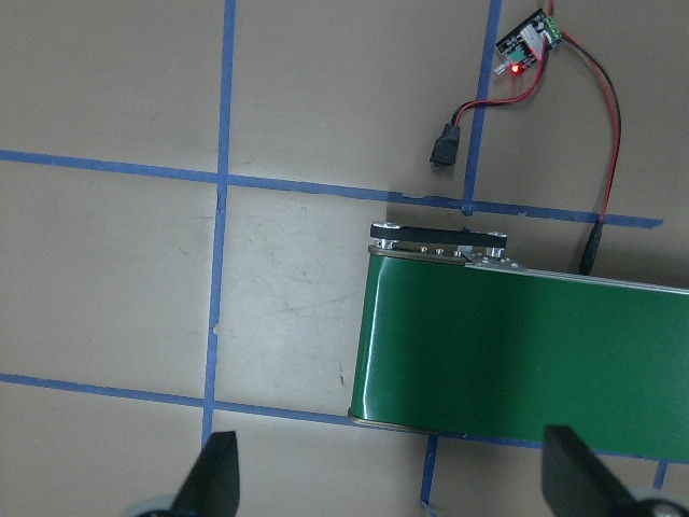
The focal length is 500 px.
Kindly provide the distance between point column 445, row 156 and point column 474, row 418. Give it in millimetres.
~236 millimetres.
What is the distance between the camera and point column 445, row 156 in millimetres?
~459 millimetres.
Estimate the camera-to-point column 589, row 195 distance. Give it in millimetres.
~473 millimetres.
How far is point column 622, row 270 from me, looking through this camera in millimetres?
~484 millimetres.
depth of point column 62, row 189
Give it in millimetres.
~498 millimetres.
